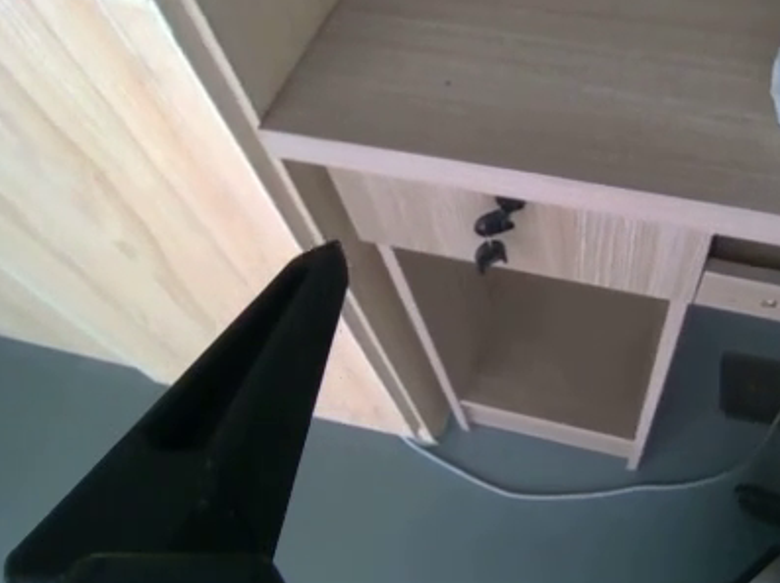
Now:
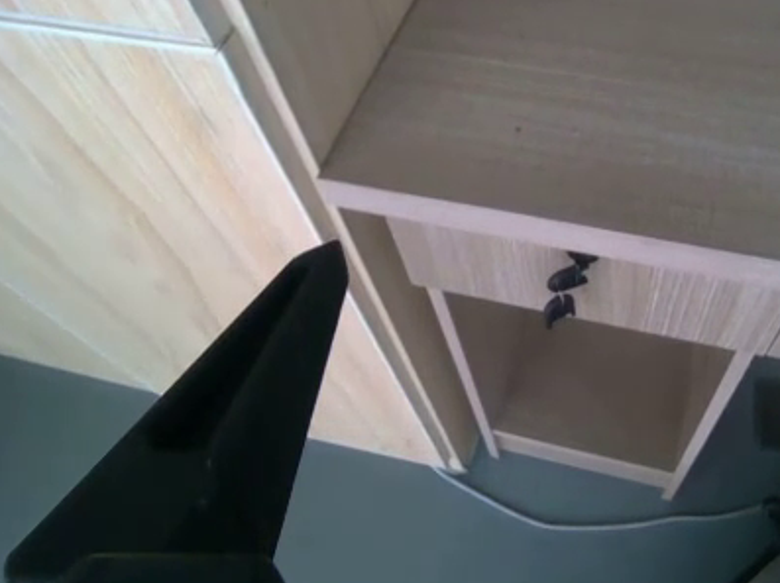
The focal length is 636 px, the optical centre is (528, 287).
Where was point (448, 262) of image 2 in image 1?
[391, 214]
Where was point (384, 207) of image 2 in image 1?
[323, 156]
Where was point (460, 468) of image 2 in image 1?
[430, 439]
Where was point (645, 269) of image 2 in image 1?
[569, 215]
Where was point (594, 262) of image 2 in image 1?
[521, 207]
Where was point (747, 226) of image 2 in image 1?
[656, 168]
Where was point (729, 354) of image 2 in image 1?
[664, 305]
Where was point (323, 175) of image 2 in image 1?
[263, 126]
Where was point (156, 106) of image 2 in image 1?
[100, 56]
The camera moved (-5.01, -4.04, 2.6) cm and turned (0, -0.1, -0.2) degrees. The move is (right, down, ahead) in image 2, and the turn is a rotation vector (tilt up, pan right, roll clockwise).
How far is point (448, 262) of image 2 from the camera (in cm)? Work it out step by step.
Match in image 1: (391, 214)
Lens distortion: small
With the camera's turn undone = (391, 214) rotated by (0, 0.1, 0.2) degrees = (392, 214)
Shift in x = 392 - 448 = -56 px
Pixels from centre = 392 - 528 = -136 px
Depth = (focal length * move right - pixels from centre * move ahead) / shift = (636 * (-5.01) - (-136) * 2.6) / (-56) = (-3186.36 - (-353.6)) / (-56) = -2832.76 / (-56) = 50.6 cm
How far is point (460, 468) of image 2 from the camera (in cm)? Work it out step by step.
Match in image 1: (430, 439)
Lens distortion: small
With the camera's turn undone = (430, 439) rotated by (0, 0.1, 0.2) degrees = (431, 439)
Shift in x = 431 - 460 = -29 px
Pixels from centre = 431 - 528 = -97 px
Depth = (focal length * move right - pixels from centre * move ahead) / shift = (636 * (-5.01) - (-97) * 2.6) / (-29) = (-3186.36 - (-252.2)) / (-29) = -2934.16 / (-29) = 101.2 cm
